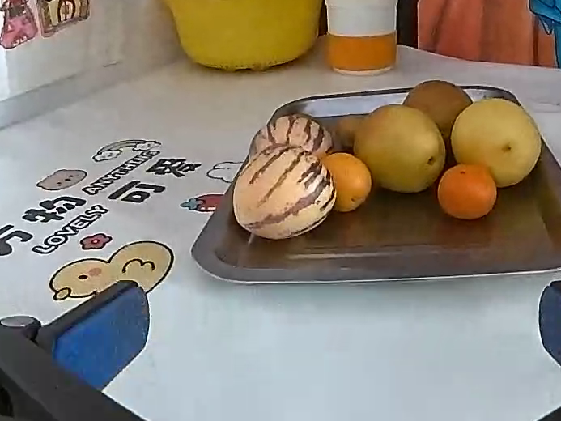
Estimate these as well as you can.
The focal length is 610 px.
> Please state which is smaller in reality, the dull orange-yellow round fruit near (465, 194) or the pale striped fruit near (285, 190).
The dull orange-yellow round fruit
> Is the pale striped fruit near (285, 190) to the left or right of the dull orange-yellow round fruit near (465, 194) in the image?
Left
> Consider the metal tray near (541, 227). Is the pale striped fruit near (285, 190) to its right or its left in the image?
Left
